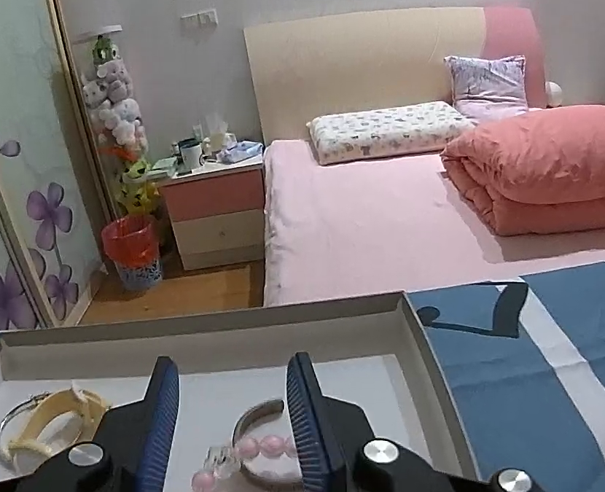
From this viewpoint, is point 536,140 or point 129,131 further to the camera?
point 129,131

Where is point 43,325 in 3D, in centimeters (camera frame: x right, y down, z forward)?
(-95.7, 29.8, 146.1)

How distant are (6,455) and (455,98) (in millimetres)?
2043

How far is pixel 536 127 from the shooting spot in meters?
1.038

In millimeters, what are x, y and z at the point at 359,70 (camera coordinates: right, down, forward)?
(273, -779, 1902)

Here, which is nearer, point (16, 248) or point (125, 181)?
point (16, 248)

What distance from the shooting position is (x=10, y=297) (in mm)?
1296

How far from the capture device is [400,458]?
75 millimetres

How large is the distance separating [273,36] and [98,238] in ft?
4.134

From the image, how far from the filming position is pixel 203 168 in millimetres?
1826

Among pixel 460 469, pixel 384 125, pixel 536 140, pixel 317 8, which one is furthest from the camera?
pixel 317 8

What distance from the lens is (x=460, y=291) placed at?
342 millimetres

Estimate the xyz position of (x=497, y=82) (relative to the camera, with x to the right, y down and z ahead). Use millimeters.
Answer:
(903, -727, 1813)

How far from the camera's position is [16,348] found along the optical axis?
30.1 cm

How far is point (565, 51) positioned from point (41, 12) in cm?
257.8

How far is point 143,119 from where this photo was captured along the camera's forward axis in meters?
1.996

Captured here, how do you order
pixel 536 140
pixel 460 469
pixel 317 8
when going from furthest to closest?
pixel 317 8, pixel 536 140, pixel 460 469

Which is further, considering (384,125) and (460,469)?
(384,125)

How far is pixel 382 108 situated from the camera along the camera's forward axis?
1967 mm

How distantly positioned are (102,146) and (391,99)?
4.372 feet

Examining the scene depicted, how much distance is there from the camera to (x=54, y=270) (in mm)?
1581

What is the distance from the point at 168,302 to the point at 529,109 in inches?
73.15

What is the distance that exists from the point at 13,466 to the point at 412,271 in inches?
33.58
